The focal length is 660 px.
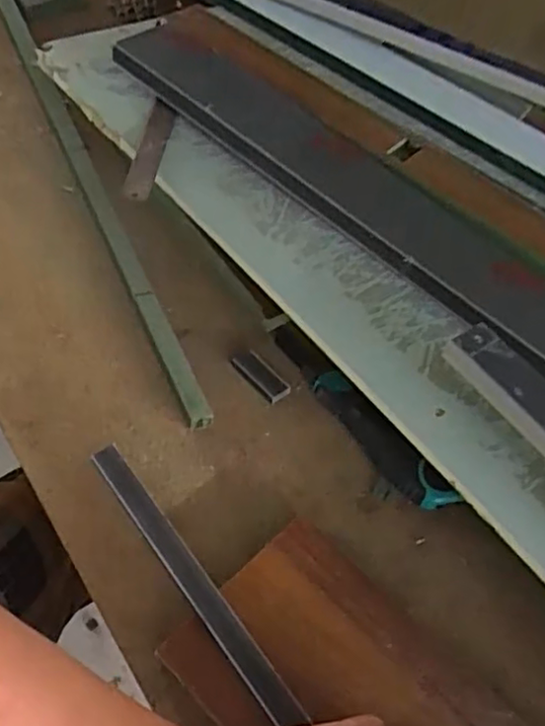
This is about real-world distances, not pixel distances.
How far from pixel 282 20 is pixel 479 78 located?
0.198 m

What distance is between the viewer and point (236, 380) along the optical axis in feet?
1.623

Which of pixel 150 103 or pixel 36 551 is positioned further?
pixel 150 103

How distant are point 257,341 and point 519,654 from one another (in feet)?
0.924

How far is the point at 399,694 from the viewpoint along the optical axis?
0.377 m

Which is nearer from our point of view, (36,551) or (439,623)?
(439,623)

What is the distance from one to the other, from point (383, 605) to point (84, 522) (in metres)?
0.203

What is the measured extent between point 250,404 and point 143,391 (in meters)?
0.079

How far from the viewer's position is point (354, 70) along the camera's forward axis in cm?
64.4

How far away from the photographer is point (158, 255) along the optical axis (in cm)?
54.4

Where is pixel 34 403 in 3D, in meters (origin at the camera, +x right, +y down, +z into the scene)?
(-0.172, 0.030, 0.460)

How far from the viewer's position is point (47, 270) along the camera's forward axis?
1.763ft

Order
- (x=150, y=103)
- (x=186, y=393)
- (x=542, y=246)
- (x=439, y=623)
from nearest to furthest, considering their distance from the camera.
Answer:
(x=439, y=623) < (x=186, y=393) < (x=542, y=246) < (x=150, y=103)

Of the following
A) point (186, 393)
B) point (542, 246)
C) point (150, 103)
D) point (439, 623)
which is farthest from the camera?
point (150, 103)

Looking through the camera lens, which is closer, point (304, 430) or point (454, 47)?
point (304, 430)

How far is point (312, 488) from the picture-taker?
0.455 m

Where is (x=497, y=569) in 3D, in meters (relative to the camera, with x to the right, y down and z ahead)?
(0.148, 0.138, 0.436)

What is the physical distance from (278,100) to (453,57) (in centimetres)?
17.2

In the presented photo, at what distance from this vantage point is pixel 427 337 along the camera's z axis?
471 mm

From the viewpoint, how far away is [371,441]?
473 mm

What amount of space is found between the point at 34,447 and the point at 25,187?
253 mm

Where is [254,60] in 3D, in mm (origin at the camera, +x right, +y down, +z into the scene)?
(-18, -256, 593)

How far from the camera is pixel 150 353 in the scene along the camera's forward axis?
492 mm
